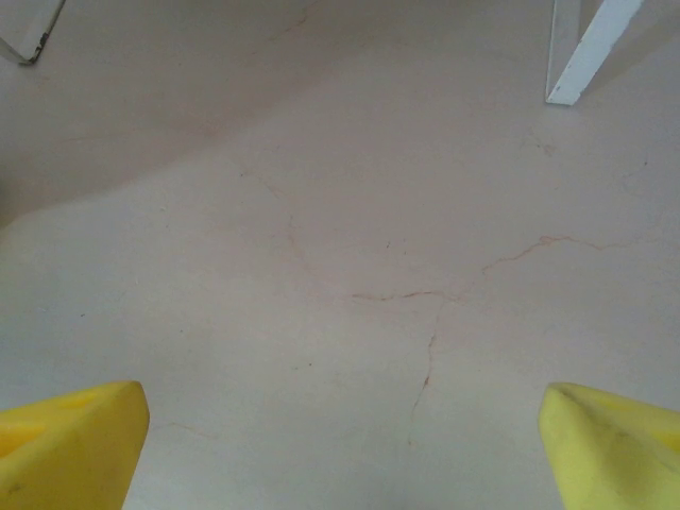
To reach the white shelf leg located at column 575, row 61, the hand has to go right.
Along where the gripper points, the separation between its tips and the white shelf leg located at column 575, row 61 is 4 in.
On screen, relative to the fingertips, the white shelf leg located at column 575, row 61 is higher.
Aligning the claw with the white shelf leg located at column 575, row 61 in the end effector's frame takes 4 in right and 3 in up.
